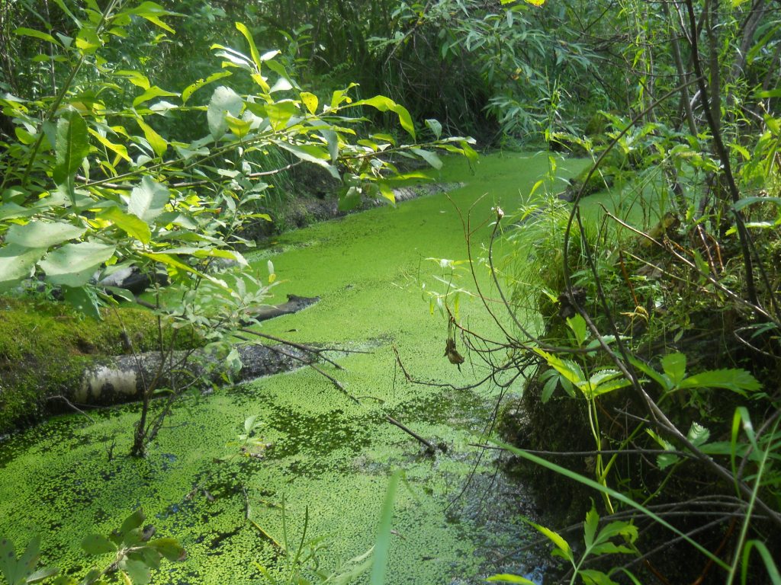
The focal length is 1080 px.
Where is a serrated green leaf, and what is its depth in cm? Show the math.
Location: (42, 234)
Opposite edges: (5, 236), (86, 230)
Size in pixels = sqrt((86 - 5)^2 + (236 - 230)^2) = 81 px
Physical size: about 7.0 cm
Distance = focal length * physical size / size in pixels = 1080 * 7.0 / 81 = 93.3 cm
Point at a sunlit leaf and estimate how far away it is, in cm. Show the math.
Location: (69, 145)
Opposite edges: (63, 183), (75, 109)
Size in pixels = sqrt((75 - 63)^2 + (183 - 109)^2) = 75 px
Physical size: about 7.0 cm
Distance = focal length * physical size / size in pixels = 1080 * 7.0 / 75 = 100.8 cm
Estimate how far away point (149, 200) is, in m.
1.054
